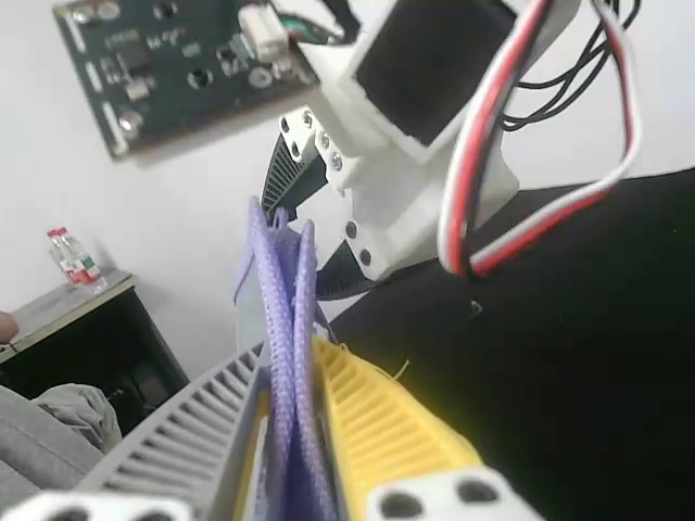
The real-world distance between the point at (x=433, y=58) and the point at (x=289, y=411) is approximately 8.9 cm.
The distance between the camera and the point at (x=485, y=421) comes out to 38.9 cm.
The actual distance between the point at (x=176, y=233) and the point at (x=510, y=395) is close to 118.4 cm.
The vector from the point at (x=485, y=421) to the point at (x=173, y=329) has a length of 129.2 cm.
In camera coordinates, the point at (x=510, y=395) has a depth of 40.3 cm.
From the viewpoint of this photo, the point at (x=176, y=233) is 141.2 cm away.
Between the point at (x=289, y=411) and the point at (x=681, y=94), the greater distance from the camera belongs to the point at (x=681, y=94).
